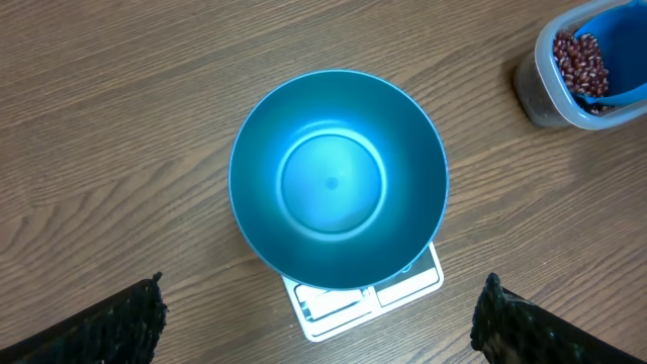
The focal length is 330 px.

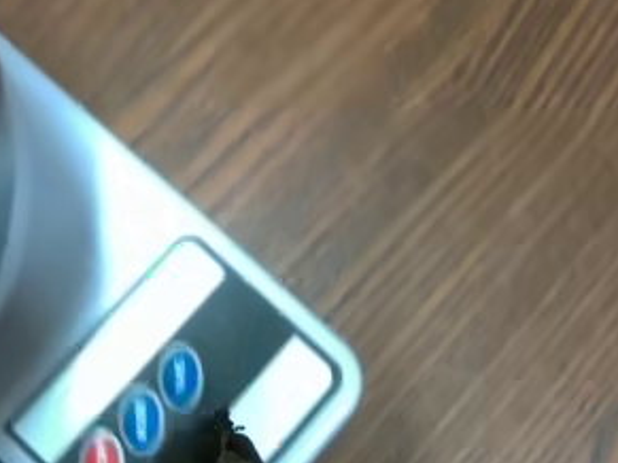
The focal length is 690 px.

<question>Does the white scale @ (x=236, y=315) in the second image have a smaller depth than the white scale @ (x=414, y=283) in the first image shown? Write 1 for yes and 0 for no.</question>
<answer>1</answer>
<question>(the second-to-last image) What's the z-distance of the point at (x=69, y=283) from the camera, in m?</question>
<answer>0.314 metres</answer>
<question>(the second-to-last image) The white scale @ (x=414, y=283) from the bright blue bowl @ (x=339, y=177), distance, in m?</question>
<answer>0.134 metres</answer>
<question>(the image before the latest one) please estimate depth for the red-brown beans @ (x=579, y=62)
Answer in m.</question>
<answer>0.317 metres</answer>
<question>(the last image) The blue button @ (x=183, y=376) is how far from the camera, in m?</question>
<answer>0.171 metres</answer>
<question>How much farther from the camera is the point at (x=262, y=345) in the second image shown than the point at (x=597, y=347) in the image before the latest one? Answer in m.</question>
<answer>0.115 metres</answer>
